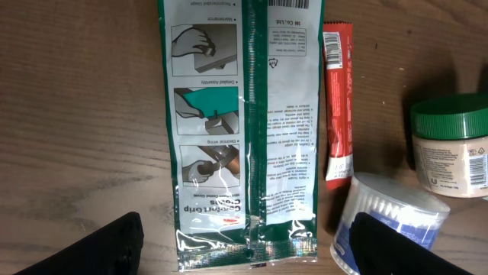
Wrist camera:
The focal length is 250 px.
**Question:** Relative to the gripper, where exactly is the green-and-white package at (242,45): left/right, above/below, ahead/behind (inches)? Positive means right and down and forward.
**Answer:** [-0.1, -2.0, 5.3]

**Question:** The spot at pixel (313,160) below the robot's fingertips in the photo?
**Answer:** no

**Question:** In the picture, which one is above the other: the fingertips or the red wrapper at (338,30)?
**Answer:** the red wrapper at (338,30)

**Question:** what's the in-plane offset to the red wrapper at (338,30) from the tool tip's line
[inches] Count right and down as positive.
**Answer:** [3.3, -2.4]

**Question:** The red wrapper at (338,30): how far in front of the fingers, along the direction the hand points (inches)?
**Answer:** 6.7

